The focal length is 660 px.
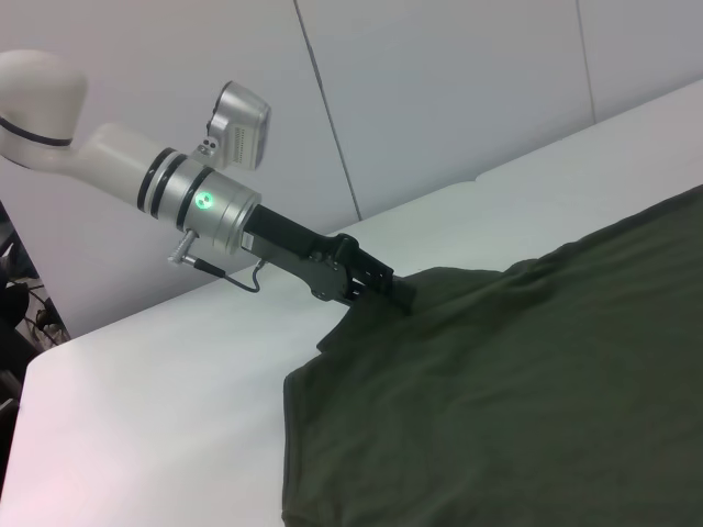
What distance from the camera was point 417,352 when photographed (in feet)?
1.69

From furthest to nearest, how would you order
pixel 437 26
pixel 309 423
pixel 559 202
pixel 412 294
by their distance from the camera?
1. pixel 437 26
2. pixel 559 202
3. pixel 412 294
4. pixel 309 423

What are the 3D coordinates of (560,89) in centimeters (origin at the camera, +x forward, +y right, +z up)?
(95.4, 28.9, 25.1)

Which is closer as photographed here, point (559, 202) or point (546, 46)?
point (559, 202)

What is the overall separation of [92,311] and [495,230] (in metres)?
0.50

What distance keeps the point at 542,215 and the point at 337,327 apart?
273 millimetres

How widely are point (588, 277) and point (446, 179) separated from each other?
41.5 cm

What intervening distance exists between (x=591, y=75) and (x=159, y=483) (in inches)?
31.74

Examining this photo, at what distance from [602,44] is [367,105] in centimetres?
35.9

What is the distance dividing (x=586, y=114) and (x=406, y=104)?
28.5cm

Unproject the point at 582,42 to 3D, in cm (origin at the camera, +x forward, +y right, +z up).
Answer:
(94.0, 31.5, 31.3)

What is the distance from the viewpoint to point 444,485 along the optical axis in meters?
0.38

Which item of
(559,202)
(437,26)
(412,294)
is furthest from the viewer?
(437,26)

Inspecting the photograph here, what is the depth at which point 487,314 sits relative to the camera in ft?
1.76

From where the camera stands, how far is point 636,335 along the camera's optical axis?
1.505ft

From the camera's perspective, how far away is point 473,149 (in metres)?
0.94

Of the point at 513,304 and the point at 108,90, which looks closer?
the point at 513,304

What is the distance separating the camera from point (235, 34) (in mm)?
791

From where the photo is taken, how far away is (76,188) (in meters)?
0.78

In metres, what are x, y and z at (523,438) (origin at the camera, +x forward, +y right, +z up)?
(0.395, 0.098, -0.102)

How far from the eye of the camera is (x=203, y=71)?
0.79 meters

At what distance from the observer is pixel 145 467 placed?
0.49 m

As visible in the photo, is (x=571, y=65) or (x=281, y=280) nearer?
(x=281, y=280)
